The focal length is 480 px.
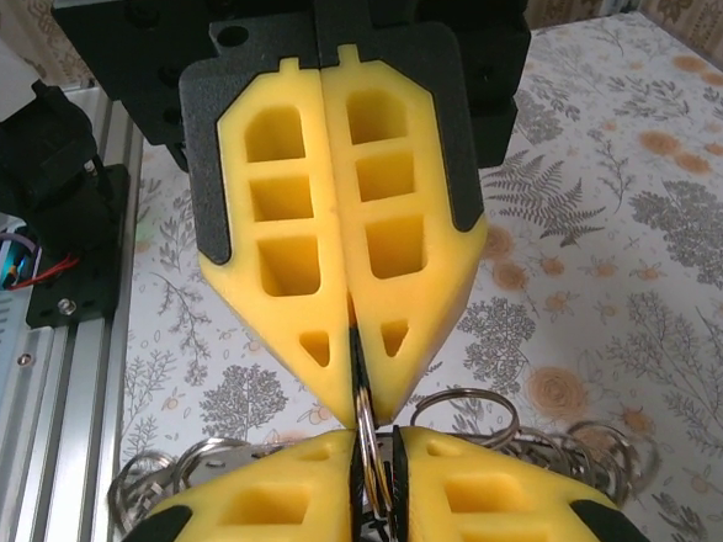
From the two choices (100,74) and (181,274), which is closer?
(100,74)

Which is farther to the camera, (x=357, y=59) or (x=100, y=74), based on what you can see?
(x=100, y=74)

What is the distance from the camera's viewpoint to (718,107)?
532mm

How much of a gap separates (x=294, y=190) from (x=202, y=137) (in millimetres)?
19

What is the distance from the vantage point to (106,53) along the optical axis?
4.17 inches

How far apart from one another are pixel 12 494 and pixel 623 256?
1.631 feet

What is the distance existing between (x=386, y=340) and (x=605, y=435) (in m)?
0.301

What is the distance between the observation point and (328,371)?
8.1 centimetres

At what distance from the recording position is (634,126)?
520 mm

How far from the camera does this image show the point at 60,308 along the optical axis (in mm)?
403

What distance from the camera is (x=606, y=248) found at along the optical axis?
0.418m

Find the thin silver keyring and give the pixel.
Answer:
(365, 435)

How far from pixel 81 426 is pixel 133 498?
0.242 ft

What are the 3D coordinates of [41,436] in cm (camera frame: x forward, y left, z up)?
(35.0, 23.1, -12.0)

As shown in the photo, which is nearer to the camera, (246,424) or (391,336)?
(391,336)

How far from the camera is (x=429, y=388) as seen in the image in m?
0.350

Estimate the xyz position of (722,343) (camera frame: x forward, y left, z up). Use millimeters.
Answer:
(354, -273, -54)

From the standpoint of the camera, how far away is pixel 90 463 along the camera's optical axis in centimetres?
33.6
